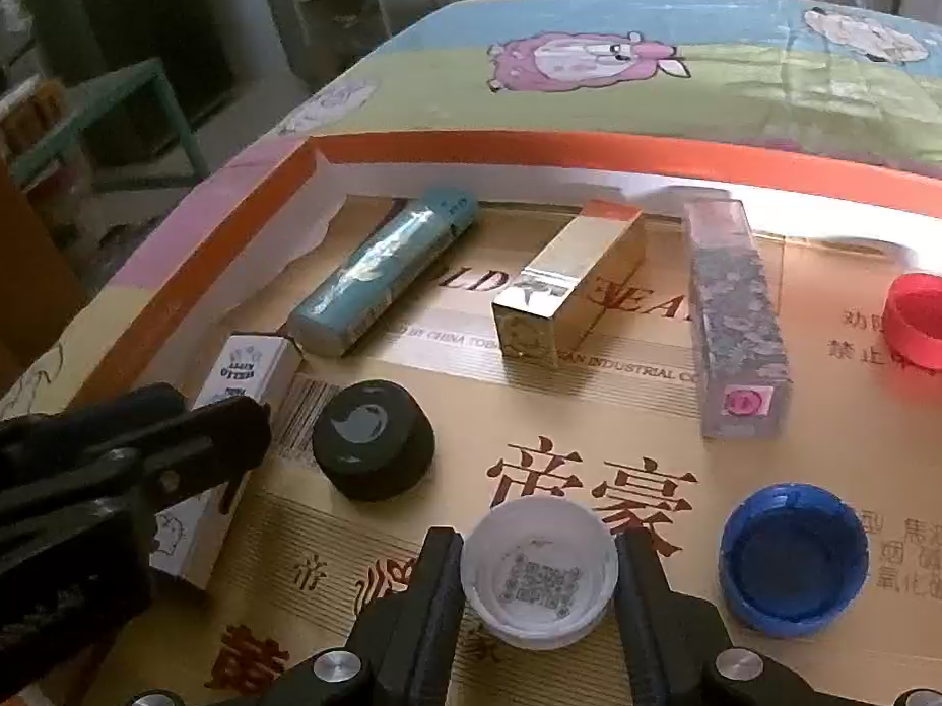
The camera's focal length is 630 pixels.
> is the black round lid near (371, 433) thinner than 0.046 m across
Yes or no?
yes
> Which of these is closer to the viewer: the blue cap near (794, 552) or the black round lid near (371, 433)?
blue cap
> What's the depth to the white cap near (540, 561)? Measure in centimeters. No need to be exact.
12
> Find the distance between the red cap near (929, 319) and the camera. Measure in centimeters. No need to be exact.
15
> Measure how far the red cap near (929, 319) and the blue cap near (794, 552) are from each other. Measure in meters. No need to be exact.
0.09
